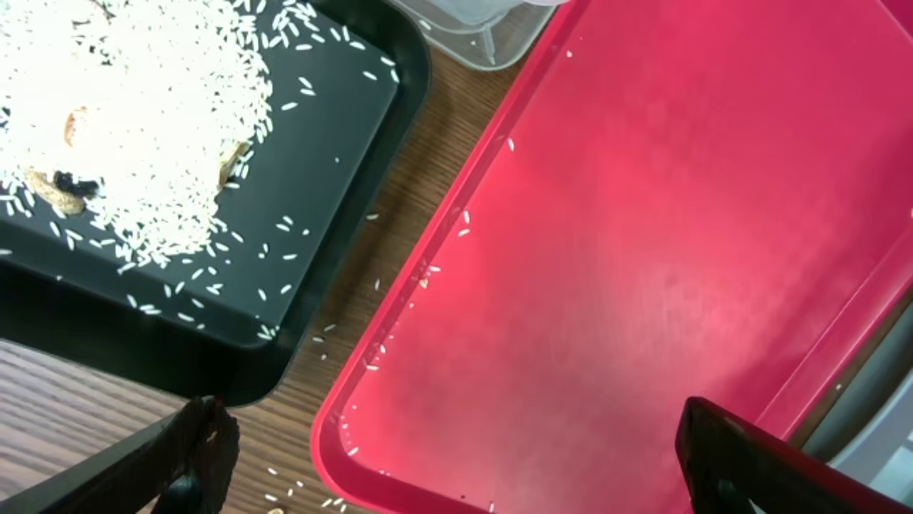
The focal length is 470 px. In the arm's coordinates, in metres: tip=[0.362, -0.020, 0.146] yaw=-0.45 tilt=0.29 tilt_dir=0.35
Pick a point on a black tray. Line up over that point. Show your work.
Black tray: pixel (328, 186)
Going straight down, the gripper lands at: (395, 249)
Error right in the picture ≈ -0.032 m
Error up in the picture ≈ 0.034 m
Picture right, in the arm's axes = (cos(yaw), sin(yaw)) = (cos(-0.45), sin(-0.45)) = (0.900, -0.435)
Picture up, in the arm's axes = (-sin(yaw), cos(yaw)) = (0.435, 0.900)
Move = error right * picture right + error up * picture up = -0.032 * (0.900, -0.435) + 0.034 * (0.435, 0.900) = (-0.014, 0.045) m
New position = tip + move = (0.362, -0.020) + (-0.014, 0.045) = (0.348, 0.025) m
Distance to move = sqrt((-0.014)^2 + 0.045^2) = 0.047 m
Lined up to begin with (within 0.02 m)? 0.047 >= 0.02, so no
